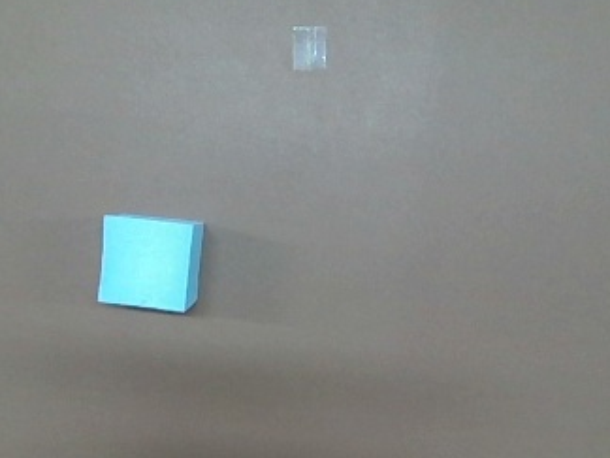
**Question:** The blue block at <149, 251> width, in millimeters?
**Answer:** 69

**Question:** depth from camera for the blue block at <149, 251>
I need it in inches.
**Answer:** 20.4

